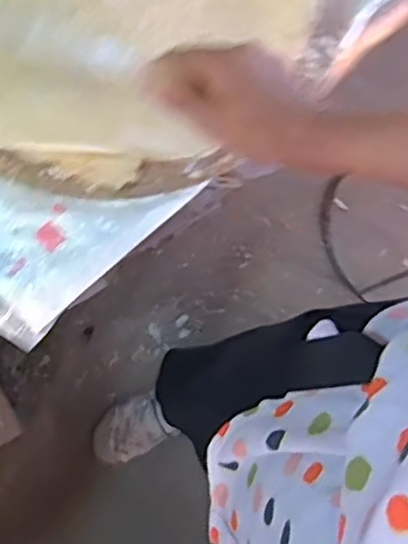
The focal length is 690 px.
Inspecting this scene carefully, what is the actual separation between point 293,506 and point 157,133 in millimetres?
299

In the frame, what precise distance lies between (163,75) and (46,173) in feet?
0.494

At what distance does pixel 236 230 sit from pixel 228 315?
0.522 ft

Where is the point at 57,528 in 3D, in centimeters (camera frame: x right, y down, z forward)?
(-26.0, 45.6, 118.8)

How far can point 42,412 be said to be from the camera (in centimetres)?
119.9

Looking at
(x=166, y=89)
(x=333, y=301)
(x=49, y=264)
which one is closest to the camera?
(x=166, y=89)

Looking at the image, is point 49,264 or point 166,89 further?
point 49,264

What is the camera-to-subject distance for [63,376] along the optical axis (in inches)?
47.26

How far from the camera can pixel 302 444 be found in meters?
0.410

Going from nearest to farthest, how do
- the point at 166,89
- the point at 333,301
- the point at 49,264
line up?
the point at 166,89, the point at 49,264, the point at 333,301

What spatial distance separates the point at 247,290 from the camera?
128.9 cm

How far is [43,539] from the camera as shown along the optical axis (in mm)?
1178

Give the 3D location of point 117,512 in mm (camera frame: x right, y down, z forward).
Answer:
(-158, 430, 1216)

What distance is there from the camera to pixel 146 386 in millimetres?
1182

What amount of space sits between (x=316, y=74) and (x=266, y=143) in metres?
0.193

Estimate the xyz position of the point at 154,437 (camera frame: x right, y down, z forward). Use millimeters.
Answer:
(-85, 278, 1155)

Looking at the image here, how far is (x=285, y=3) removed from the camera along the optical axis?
60.4 centimetres

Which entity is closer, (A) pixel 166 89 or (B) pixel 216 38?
(A) pixel 166 89

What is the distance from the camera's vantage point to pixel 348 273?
1321mm

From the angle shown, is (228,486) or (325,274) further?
(325,274)

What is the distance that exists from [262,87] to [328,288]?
0.877 metres

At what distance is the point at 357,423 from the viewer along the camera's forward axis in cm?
35.8

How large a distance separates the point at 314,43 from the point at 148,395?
70.1 centimetres
